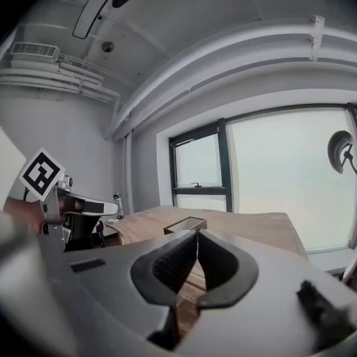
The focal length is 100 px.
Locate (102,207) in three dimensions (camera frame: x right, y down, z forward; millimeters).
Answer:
(-149, 55, 187)

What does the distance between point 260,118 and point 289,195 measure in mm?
938

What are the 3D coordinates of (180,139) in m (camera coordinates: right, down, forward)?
(0.028, -0.619, 1.638)

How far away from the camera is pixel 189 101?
3.791 ft

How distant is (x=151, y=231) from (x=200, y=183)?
99.6 cm

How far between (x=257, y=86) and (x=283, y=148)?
69.3cm

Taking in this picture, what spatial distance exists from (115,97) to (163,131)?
4.808 ft

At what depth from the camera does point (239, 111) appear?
94.3 cm

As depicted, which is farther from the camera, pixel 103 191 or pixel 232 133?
pixel 103 191

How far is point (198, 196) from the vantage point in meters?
1.505

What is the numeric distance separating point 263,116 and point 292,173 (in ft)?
2.398

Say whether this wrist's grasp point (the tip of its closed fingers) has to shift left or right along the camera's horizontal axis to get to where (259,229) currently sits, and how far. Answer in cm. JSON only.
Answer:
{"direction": "right", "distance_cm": 43.6}

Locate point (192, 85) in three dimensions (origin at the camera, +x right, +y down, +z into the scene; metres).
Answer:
(0.105, -0.934, 0.848)

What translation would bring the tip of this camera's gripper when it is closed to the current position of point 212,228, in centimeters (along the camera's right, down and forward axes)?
(19.5, 26.9, 50.6)

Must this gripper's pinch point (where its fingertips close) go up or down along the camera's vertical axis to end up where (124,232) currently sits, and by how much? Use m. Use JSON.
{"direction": "down", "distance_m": 0.323}

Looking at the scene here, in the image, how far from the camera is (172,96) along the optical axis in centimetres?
102.1

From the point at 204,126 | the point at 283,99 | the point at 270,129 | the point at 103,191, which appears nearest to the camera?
the point at 283,99

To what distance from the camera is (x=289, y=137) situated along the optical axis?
2.298 ft

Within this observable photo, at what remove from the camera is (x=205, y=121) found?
1.238 metres

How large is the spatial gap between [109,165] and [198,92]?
2.143 m

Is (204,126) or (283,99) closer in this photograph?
(283,99)

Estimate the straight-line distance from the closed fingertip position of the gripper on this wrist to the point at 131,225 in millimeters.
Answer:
891

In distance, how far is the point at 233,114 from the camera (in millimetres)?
1012

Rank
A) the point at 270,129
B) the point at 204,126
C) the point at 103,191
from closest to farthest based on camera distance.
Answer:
1. the point at 270,129
2. the point at 204,126
3. the point at 103,191

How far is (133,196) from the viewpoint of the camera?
7.201ft

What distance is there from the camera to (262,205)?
0.944 metres

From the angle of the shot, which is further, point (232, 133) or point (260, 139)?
point (232, 133)
